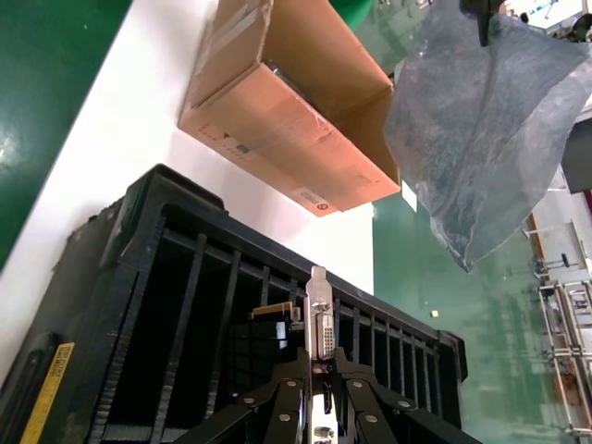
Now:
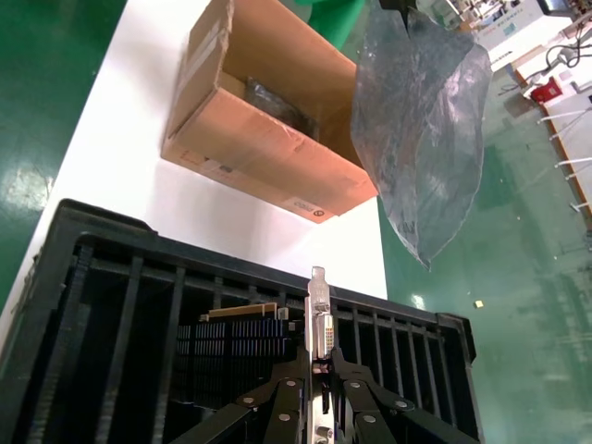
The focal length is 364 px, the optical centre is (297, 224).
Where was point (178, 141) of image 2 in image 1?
[201, 112]
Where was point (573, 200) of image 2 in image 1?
[526, 226]
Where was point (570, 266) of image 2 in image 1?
[515, 287]
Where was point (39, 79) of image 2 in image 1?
[21, 21]
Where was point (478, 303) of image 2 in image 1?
[434, 313]
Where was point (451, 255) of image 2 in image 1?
[414, 264]
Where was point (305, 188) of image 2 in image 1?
[318, 180]
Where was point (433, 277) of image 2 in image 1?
[395, 283]
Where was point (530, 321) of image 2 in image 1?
[475, 334]
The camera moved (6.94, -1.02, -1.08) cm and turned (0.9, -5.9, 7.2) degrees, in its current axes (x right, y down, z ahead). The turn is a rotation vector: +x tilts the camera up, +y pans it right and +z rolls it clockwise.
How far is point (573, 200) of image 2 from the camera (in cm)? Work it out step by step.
Match in image 1: (526, 226)
Lens distortion: small
Without the rotation = (526, 226) rotated by (-0.9, 5.9, -7.2) degrees = (581, 199)
Parallax in x = 581 - 573 = 8 px, too small to triangulate
Estimated depth ~ 586.2 cm
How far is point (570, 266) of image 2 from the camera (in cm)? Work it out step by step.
Match in image 1: (515, 287)
Lens distortion: small
Without the rotation = (515, 287) rotated by (-0.9, 5.9, -7.2) degrees = (577, 265)
Parallax in x = 577 - 570 = 7 px, too small to triangulate
Estimated depth ~ 460.8 cm
